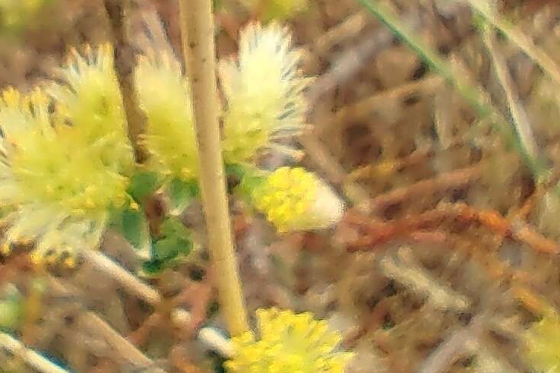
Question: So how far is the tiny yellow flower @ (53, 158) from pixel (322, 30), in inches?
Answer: 6.8 inches

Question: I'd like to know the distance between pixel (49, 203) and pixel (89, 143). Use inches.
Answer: 0.4 inches

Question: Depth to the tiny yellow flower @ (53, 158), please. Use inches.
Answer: 8.6 inches

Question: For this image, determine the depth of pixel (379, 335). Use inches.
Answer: 13.6 inches

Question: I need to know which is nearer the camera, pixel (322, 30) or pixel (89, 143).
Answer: Pixel (89, 143)

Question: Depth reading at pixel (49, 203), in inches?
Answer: 8.6 inches

